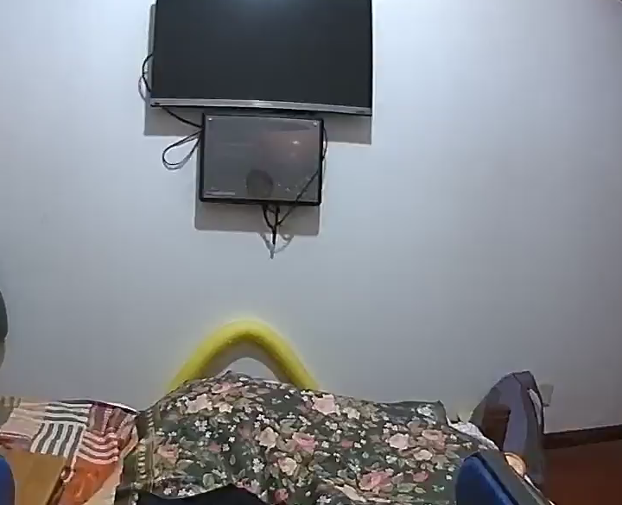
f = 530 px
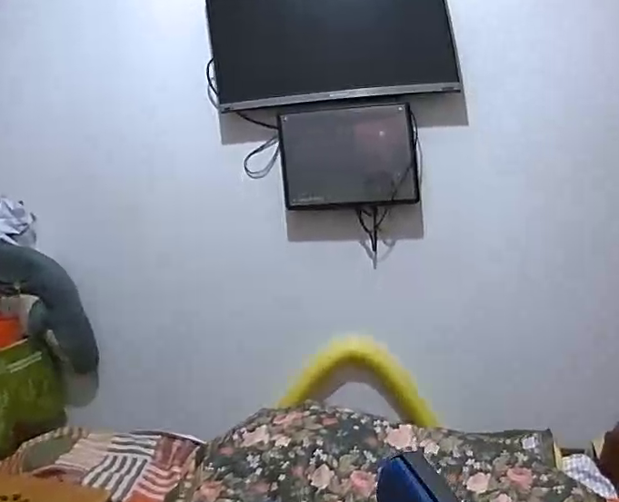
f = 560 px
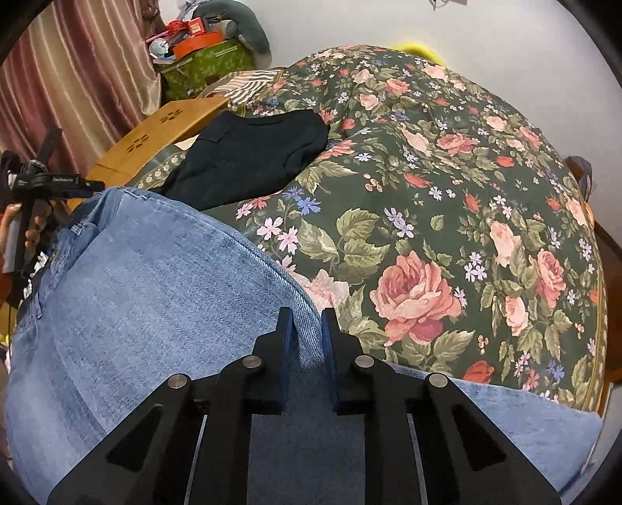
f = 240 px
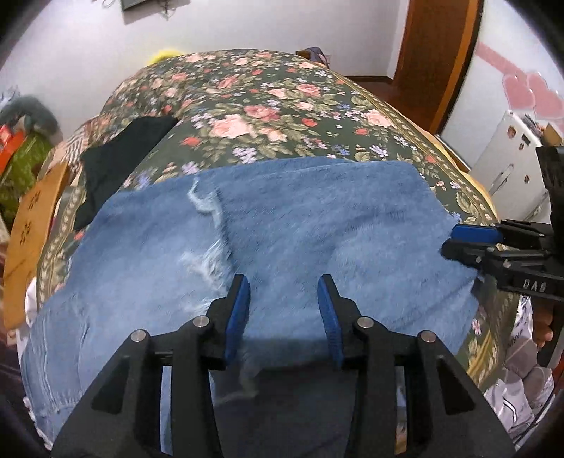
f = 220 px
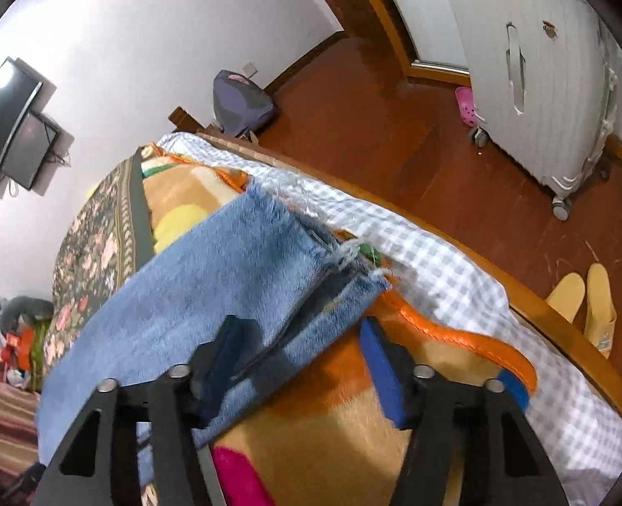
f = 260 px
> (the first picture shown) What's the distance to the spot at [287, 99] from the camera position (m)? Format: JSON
{"result_m": 1.70}
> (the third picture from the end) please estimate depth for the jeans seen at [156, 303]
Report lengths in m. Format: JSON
{"result_m": 0.13}
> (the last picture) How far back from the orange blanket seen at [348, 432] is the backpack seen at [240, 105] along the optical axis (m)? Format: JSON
{"result_m": 1.15}
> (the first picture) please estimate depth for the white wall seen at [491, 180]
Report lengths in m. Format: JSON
{"result_m": 1.92}
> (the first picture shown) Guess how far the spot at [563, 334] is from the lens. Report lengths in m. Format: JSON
{"result_m": 2.06}
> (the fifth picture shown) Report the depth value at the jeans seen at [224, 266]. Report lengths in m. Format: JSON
{"result_m": 0.14}
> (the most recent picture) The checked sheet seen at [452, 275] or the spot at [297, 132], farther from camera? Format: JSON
{"result": "spot at [297, 132]"}
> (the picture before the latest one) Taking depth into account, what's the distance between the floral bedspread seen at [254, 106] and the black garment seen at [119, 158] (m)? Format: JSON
{"result_m": 0.29}
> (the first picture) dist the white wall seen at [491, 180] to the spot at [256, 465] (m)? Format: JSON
{"result_m": 1.44}
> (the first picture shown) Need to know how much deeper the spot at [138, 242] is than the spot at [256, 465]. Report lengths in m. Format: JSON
{"result_m": 0.85}
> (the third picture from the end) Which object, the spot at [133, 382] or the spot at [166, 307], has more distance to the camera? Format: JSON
{"result": "spot at [166, 307]"}
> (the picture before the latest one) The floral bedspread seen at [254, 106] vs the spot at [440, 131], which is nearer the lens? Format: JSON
{"result": "floral bedspread seen at [254, 106]"}
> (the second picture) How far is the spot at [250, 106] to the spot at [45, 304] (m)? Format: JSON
{"result_m": 0.93}
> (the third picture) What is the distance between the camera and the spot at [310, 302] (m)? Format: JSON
{"result_m": 0.12}
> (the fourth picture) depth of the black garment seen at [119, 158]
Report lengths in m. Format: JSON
{"result_m": 0.33}
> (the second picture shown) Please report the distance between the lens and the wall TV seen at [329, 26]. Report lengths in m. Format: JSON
{"result_m": 1.60}
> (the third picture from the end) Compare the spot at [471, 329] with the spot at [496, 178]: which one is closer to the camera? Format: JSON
{"result": "spot at [471, 329]"}
